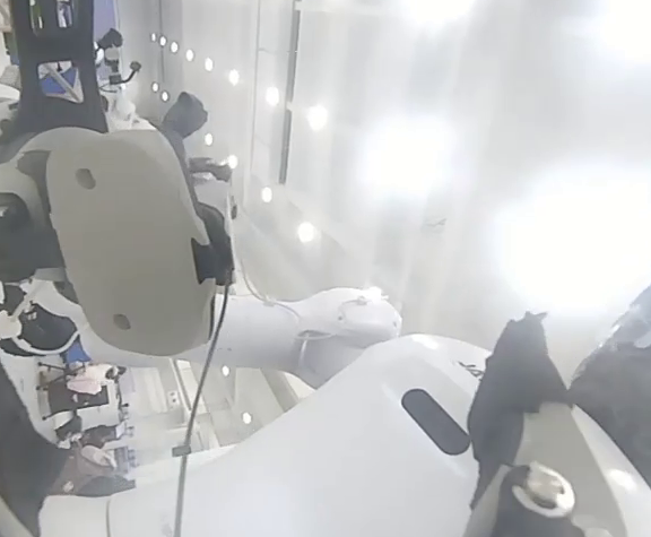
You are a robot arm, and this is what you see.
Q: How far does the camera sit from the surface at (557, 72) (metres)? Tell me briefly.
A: Depth: 3.88 metres.
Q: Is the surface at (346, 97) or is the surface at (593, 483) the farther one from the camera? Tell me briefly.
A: The surface at (346, 97) is further.
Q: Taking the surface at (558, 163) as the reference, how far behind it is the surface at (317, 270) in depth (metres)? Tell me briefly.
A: Looks like 1.83 metres.
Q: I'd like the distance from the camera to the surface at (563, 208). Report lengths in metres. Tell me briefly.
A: The depth is 3.89 metres.
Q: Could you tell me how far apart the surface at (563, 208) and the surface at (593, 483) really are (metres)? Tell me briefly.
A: Around 4.14 metres, point to point.
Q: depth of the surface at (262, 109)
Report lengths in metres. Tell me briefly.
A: 6.13 metres.
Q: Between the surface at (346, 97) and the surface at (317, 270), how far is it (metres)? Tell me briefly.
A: It comes to 1.81 metres.
